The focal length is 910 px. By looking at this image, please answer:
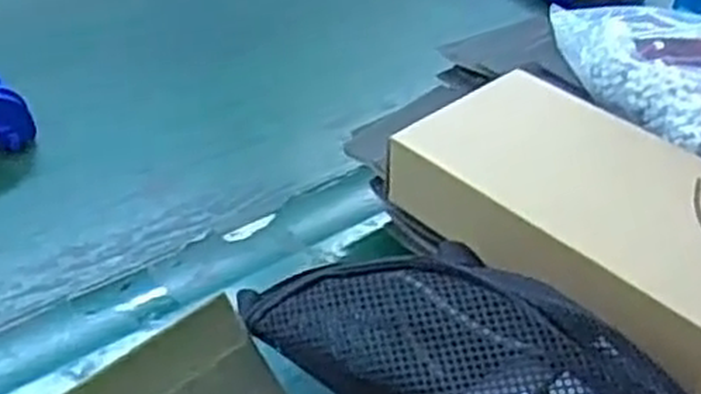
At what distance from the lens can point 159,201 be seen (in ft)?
2.202

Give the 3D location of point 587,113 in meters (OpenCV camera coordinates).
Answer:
(0.154, -0.054, 0.579)

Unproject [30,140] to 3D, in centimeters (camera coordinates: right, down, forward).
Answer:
(-24.5, -4.4, 70.8)

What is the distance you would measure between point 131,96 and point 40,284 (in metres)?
0.258

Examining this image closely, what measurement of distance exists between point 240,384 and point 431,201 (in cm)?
17.6

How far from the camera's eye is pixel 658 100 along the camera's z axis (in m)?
0.568

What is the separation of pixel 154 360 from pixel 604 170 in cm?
28.0

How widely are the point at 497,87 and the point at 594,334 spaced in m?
0.214

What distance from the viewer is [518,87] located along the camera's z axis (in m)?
0.592

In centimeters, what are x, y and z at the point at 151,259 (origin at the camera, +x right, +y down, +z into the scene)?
(-13.2, 4.1, 61.0)

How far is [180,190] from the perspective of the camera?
2.251 feet

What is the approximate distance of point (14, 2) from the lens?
91.6 cm

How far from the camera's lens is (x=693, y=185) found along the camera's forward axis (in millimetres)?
512

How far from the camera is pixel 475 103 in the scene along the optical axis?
584 mm

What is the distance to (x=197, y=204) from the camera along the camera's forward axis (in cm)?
67.0

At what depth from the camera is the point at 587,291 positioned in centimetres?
49.4

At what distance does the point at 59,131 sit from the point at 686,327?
51.1 cm

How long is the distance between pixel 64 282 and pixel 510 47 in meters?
0.370
